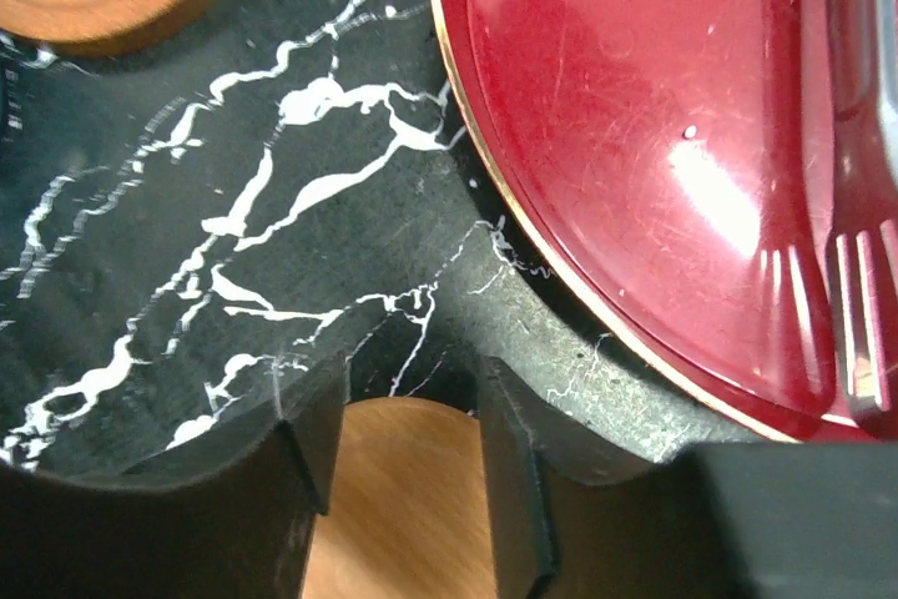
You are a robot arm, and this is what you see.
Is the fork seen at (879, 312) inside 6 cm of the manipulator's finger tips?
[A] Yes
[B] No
B
